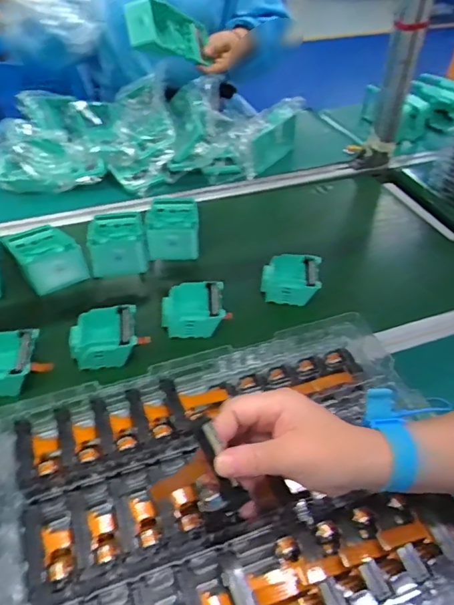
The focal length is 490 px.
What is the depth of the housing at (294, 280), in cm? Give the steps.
Edge pixels: (260, 282), (321, 282)
Actual size ≈ 9.0 cm
Size in pixels = 321 − 260 = 61 px
Distance from the camera = focal length × actual size / size in pixels = 490 × 9.0 / 61 = 72.3 cm
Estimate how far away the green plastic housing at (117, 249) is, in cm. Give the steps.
Edge pixels: (117, 214), (117, 276)
Actual size ≈ 10.0 cm
Size in pixels = 276 − 214 = 62 px
Distance from the camera = focal length × actual size / size in pixels = 490 × 10.0 / 62 = 79.0 cm
